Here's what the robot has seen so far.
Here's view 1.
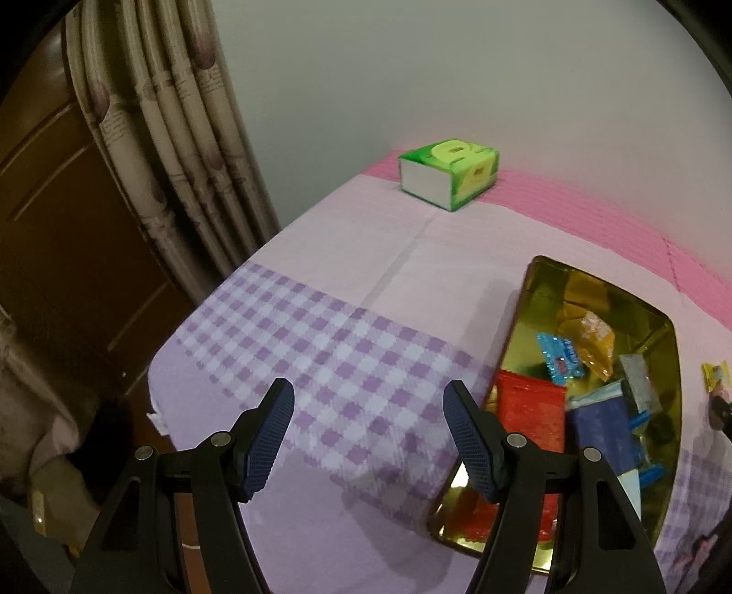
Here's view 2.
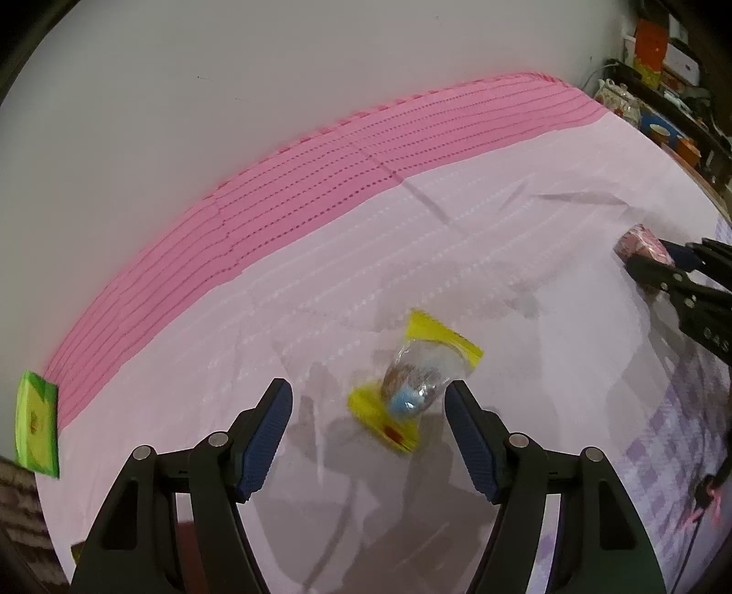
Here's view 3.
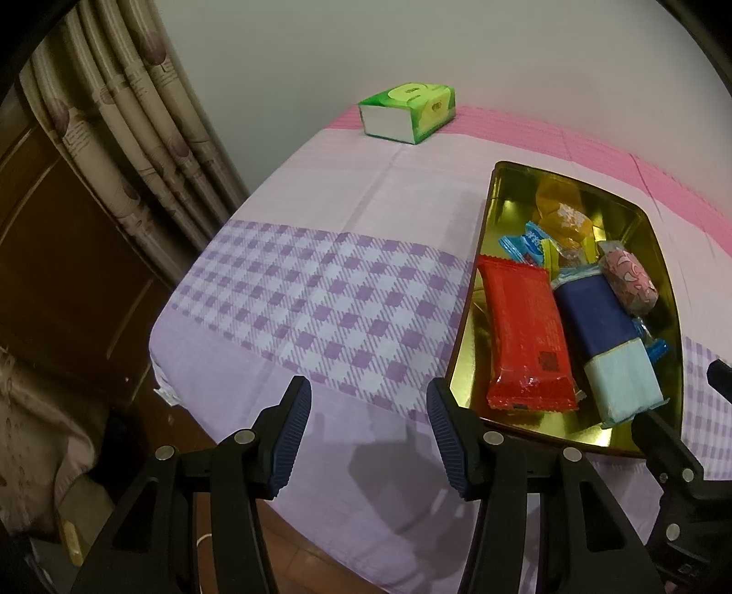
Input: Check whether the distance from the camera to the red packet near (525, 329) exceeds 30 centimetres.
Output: no
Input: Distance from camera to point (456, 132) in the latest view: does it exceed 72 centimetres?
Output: no
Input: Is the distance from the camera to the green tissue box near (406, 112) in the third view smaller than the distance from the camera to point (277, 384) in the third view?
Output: no
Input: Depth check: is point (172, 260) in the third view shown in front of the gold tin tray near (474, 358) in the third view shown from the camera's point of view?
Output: no
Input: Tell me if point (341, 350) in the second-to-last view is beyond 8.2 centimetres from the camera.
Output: yes
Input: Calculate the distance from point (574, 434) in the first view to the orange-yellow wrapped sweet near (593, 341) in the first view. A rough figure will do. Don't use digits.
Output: eight centimetres
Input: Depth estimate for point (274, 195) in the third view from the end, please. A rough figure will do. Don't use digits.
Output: eighty-nine centimetres
